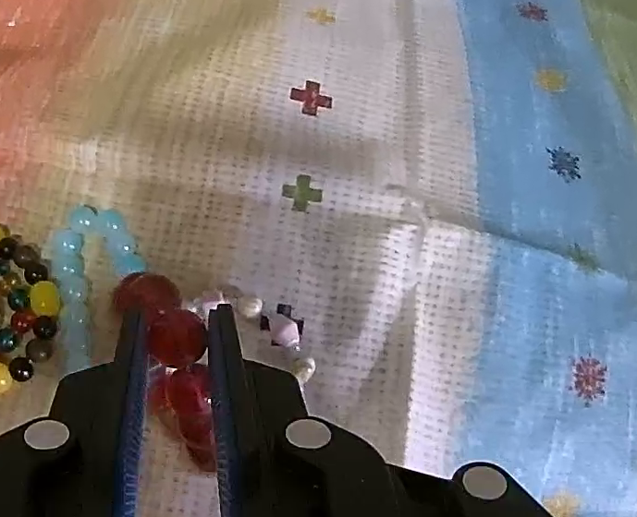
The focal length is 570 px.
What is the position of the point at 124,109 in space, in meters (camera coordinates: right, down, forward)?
(-0.087, -0.068, 0.241)

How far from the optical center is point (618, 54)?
0.34 meters

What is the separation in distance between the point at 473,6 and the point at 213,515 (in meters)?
0.31

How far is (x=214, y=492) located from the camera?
0.19 meters

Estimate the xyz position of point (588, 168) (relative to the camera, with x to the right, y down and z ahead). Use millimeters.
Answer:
(151, -44, 285)

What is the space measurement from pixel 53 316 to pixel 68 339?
12mm

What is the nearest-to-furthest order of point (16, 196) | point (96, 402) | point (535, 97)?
point (96, 402) < point (16, 196) < point (535, 97)

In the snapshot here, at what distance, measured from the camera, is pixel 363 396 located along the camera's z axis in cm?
21.0

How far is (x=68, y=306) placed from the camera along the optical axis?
0.667ft

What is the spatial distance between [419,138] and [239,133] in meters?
0.09

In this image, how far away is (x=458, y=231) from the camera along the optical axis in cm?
24.0

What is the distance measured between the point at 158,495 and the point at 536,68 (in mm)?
298

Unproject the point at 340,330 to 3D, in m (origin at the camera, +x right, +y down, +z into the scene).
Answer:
(0.009, 0.027, 0.219)

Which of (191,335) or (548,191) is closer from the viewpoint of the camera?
(191,335)

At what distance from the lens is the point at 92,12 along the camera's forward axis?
26.9 cm

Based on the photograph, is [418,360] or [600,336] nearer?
[418,360]

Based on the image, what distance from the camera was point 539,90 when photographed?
0.995ft

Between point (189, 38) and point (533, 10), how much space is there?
0.762 feet

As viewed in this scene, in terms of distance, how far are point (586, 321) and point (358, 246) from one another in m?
0.12

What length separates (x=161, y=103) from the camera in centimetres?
24.6

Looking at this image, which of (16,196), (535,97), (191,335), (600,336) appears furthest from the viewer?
(535,97)

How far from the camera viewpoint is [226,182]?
0.773ft
